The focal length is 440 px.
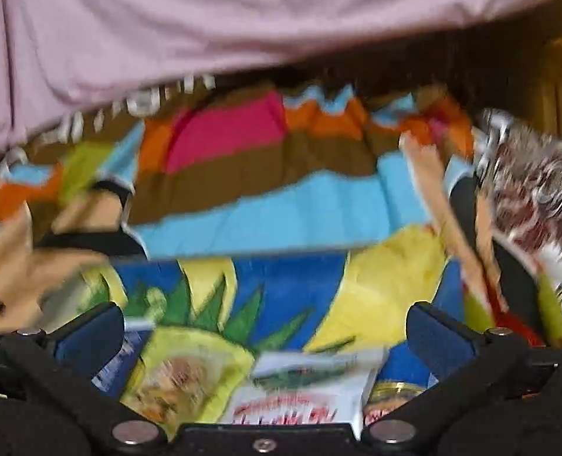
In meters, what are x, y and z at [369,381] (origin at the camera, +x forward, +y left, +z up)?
(0.242, -0.052, -0.090)

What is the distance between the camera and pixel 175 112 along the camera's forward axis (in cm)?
52.5

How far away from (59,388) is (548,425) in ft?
0.26

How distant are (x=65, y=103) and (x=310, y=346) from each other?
577 mm

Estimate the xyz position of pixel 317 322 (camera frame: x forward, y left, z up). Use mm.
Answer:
(328, -28, -72)

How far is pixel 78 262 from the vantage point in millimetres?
438

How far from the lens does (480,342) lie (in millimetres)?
90

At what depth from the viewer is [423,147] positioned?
0.43 meters

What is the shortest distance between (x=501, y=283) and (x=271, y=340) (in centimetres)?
17.3

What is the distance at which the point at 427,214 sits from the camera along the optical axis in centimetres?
35.7

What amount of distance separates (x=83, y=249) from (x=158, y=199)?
0.330 feet

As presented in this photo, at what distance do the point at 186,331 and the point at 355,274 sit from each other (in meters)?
0.15

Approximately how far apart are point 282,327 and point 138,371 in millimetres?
119

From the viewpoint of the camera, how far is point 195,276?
1.276ft

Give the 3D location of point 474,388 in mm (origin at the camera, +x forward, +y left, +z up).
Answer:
(68, -34, -28)

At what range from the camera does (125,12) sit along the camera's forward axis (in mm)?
598

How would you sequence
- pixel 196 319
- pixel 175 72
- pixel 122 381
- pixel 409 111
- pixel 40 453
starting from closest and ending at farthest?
pixel 40 453, pixel 122 381, pixel 196 319, pixel 409 111, pixel 175 72

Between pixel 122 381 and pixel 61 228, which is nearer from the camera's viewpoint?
pixel 122 381

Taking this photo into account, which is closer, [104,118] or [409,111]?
[409,111]

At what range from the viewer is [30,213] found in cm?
45.9

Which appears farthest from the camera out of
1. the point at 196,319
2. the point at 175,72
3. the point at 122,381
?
the point at 175,72

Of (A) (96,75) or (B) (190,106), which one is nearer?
(B) (190,106)

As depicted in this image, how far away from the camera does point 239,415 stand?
245mm
